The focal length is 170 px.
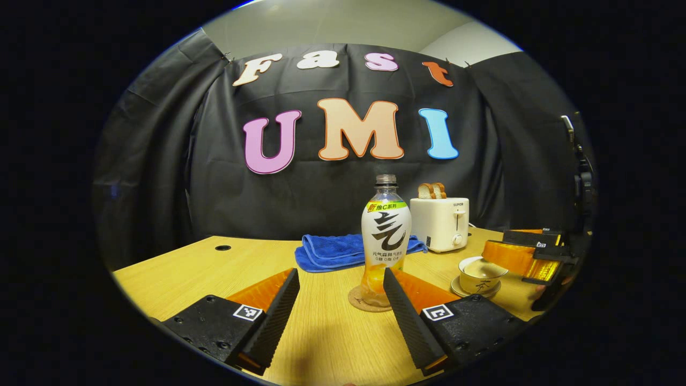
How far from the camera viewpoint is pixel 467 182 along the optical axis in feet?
2.26

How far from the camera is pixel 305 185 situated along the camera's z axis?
680 millimetres

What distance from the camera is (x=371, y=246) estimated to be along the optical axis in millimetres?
192

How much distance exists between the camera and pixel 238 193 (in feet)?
2.16

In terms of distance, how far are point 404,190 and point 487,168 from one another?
1.777 feet

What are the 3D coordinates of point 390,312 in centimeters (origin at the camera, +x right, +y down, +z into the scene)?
(6.7, 19.0, 18.6)

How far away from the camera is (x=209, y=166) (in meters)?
0.59

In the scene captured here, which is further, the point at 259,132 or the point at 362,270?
the point at 259,132

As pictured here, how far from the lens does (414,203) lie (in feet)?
1.81

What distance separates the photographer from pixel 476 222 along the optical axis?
2.312 feet

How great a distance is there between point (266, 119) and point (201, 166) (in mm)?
394

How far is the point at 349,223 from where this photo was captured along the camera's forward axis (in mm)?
702

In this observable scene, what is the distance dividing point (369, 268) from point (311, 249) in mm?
244

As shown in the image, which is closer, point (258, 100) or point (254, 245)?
point (254, 245)

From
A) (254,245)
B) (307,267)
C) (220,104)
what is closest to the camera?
(307,267)

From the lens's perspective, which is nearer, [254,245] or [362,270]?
[362,270]

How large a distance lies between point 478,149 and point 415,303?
3.207 ft

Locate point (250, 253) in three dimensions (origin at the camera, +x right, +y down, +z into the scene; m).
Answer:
(-0.268, 0.187, 0.414)

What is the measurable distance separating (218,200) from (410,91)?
1.12m

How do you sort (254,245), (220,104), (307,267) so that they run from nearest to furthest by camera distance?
(307,267), (254,245), (220,104)

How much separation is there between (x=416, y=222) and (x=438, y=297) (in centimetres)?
47.9

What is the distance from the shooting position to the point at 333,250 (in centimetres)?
40.8

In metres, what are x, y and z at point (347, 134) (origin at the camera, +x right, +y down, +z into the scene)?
(0.013, -0.285, 0.664)
